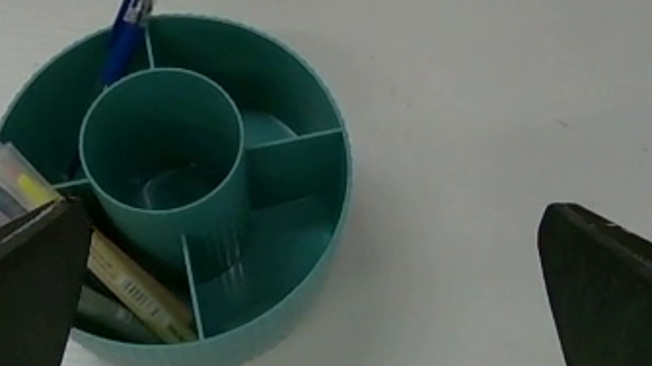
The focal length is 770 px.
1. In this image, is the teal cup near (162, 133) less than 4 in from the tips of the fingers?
No.
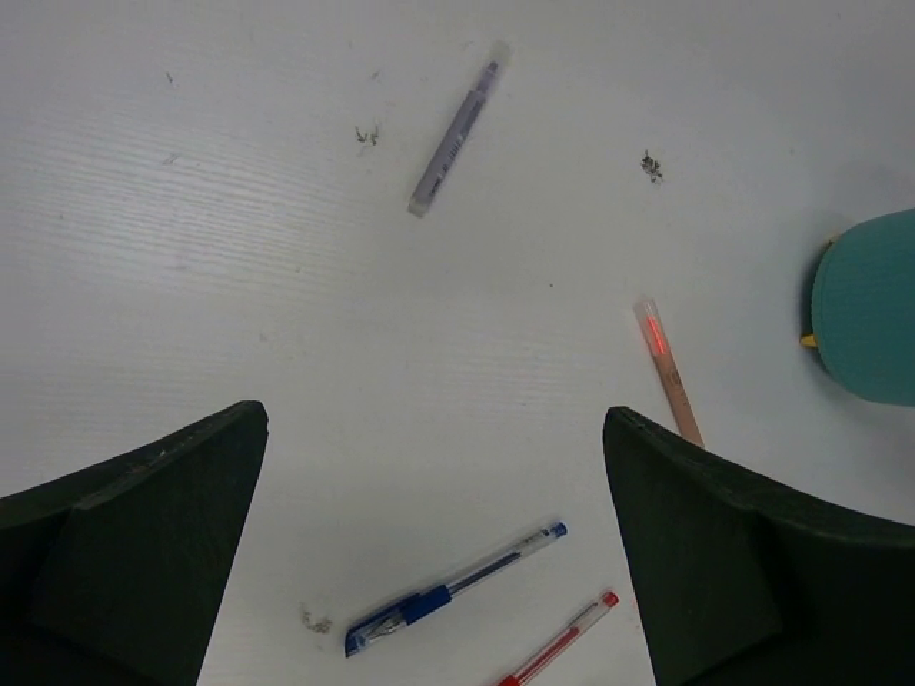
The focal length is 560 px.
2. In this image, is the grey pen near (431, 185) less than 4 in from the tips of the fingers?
No.
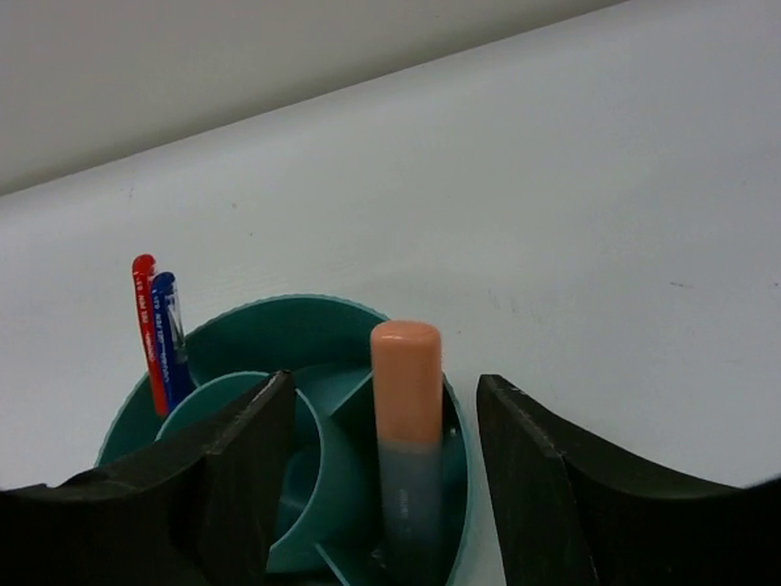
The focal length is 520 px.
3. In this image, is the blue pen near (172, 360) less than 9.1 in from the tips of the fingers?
Yes.
